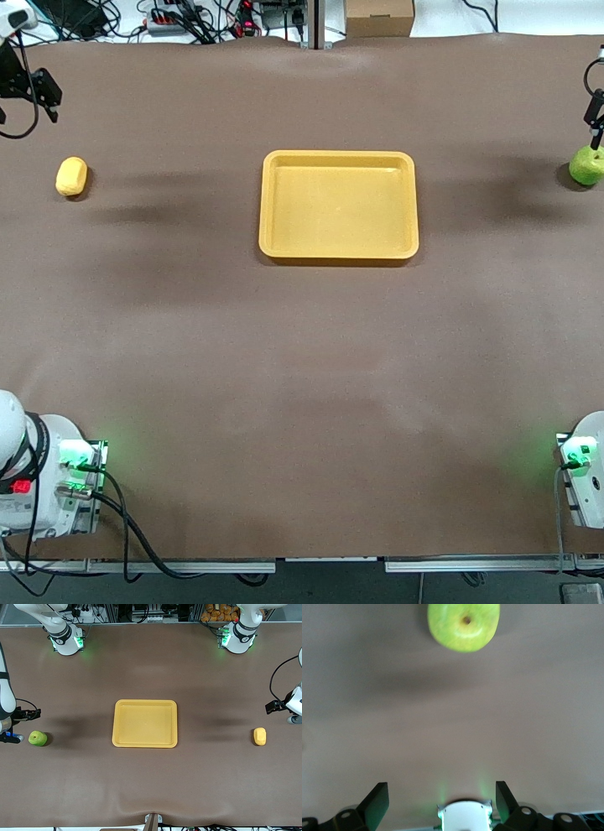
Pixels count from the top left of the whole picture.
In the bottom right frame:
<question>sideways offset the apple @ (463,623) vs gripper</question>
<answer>Right 0.8 in.</answer>
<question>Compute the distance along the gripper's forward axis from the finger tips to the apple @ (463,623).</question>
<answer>1.8 in.</answer>
